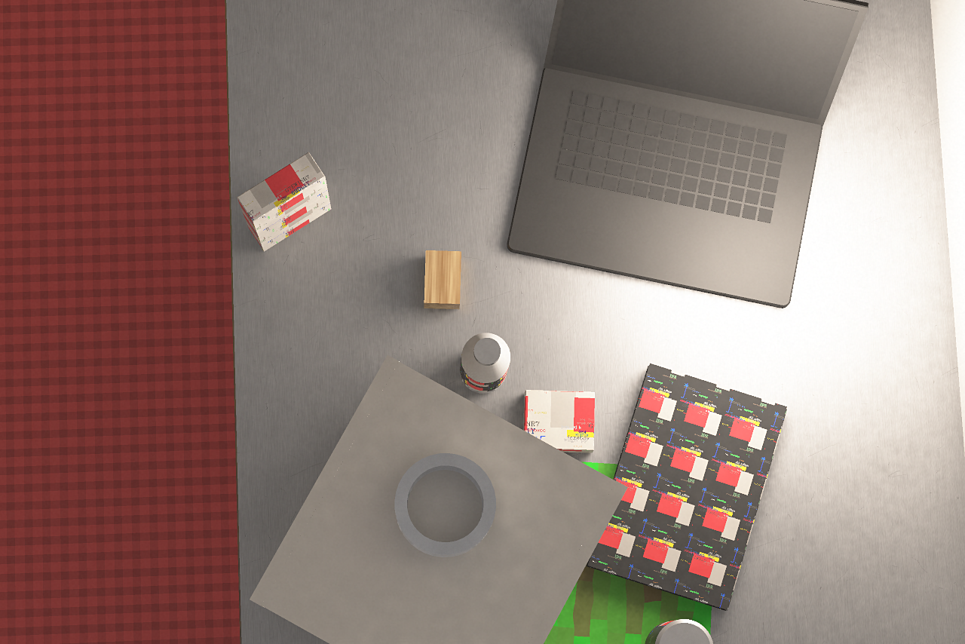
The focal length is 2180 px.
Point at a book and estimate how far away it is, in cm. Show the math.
Position in the image: (689, 486)
Edge pixels: (656, 588), (719, 385)
Apparent size = sqrt((719 - 656)^2 + (588 - 385)^2) = 213 px
Actual size: about 25.0 cm
Depth = focal length * actual size / apparent size = 2180 * 25.0 / 213 = 255.9 cm
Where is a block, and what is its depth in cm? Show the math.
Position in the image: (442, 280)
Edge pixels: (441, 308), (443, 251)
Apparent size = sqrt((443 - 441)^2 + (308 - 251)^2) = 57 px
Actual size: about 6.8 cm
Depth = focal length * actual size / apparent size = 2180 * 6.8 / 57 = 260.1 cm
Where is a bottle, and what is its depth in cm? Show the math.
Position in the image: (484, 363)
Edge pixels: (461, 357), (507, 368)
Apparent size = sqrt((507 - 461)^2 + (368 - 357)^2) = 47 px
Actual size: about 5.4 cm
Depth = focal length * actual size / apparent size = 2180 * 5.4 / 47 = 250.5 cm
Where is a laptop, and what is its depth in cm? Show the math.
Position in the image: (682, 139)
Edge pixels: (537, 96), (817, 154)
Apparent size = sqrt((817 - 537)^2 + (154 - 96)^2) = 286 px
Actual size: about 34.4 cm
Depth = focal length * actual size / apparent size = 2180 * 34.4 / 286 = 262.2 cm
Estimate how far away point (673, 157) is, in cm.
262.2
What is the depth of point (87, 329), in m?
3.316
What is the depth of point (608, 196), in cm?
261.3
